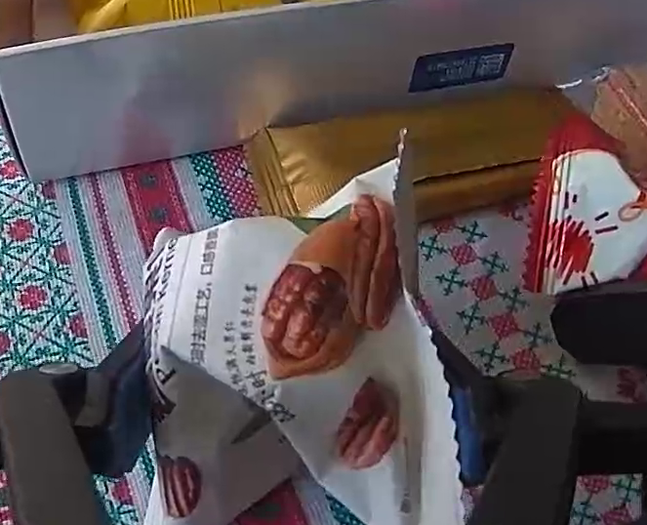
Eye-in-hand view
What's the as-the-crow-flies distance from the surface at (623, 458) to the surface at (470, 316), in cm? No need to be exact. Just about 9 centimeters.
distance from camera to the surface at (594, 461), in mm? Roughly 91 millimeters from the viewpoint.
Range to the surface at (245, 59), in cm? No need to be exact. 17 centimeters, roughly.
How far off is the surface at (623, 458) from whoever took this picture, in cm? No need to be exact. Roughly 9 centimeters from the viewpoint.
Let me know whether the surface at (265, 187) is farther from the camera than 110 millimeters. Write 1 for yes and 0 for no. 1
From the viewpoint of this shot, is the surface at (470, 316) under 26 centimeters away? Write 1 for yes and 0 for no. 1
